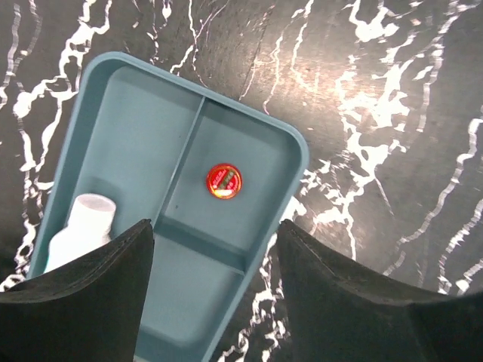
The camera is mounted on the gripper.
Would someone who claims the bottle located at 83,237 lies left of the image centre be mistaken? -> No
If the image were rotated 180 degrees, which side would the tray located at 157,128 be on, left or right? -> Right
Which side of the frame should the arm head for if it wants to touch the bottle located at 83,237: right or left? -> Left
Before grasping, the arm should get the tray located at 157,128 into the image centre. Should the camera yaw right or left? -> Left
